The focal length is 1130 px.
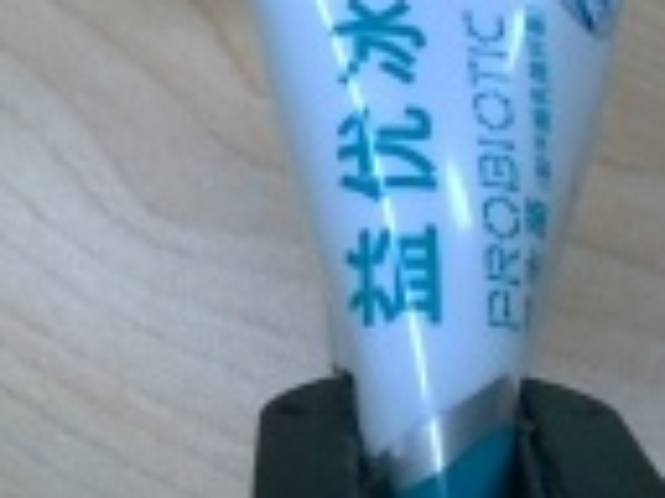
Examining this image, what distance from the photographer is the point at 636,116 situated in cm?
17.1

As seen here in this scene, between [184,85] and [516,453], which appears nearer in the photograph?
[516,453]

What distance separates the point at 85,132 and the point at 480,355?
0.357ft

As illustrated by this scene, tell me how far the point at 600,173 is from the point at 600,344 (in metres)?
0.026

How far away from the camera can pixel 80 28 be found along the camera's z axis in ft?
0.623

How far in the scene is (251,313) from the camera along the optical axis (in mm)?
167

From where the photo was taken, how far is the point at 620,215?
0.542ft

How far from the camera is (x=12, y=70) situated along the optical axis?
0.619ft

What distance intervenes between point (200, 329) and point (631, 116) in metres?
0.071

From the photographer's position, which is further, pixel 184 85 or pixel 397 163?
pixel 184 85

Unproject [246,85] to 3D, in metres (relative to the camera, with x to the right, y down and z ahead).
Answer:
(-0.013, -0.025, 0.182)

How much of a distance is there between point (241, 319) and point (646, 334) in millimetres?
58

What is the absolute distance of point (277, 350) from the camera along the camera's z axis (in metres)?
0.165

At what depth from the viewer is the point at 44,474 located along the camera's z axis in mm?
162

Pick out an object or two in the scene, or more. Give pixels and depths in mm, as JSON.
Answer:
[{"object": "toothpaste tube", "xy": [433, 116], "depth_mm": 93}]

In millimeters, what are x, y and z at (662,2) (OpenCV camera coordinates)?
(50, -37, 177)

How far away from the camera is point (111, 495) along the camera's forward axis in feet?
0.524

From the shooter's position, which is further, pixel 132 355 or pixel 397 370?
pixel 132 355
